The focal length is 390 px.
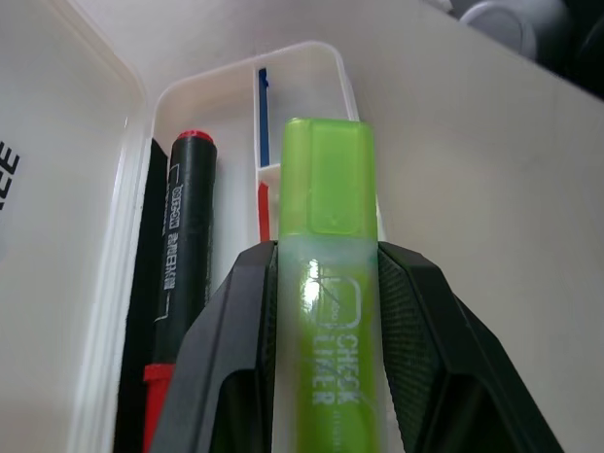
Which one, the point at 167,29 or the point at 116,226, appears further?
the point at 167,29

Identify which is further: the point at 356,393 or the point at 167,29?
the point at 167,29

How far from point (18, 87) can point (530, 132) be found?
6.55 inches

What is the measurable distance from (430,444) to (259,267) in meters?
0.045

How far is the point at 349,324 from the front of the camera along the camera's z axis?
3.17 inches

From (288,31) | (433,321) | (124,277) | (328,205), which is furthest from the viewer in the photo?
(288,31)

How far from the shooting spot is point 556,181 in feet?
0.403

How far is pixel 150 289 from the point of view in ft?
0.433

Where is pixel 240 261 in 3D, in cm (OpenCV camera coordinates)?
(-1.4, 0.8, 8.5)

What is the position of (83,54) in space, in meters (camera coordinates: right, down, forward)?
(-0.083, -0.065, 0.144)

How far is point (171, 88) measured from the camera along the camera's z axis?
0.583 feet

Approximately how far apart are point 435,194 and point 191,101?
121mm

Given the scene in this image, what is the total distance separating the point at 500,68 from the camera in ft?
0.488

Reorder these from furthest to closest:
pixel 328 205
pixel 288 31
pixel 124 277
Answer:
pixel 288 31, pixel 124 277, pixel 328 205

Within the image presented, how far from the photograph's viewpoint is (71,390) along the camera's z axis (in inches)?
4.17

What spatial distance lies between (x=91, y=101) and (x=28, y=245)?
0.065 metres

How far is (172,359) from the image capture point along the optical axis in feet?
0.375

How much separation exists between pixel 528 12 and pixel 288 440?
0.340m

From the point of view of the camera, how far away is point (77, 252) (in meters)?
0.122

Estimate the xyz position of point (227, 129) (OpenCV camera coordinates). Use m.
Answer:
(-0.035, -0.045, 0.177)

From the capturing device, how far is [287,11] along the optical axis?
209mm

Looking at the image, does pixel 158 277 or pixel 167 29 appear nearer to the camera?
pixel 158 277

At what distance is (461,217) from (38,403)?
0.436ft
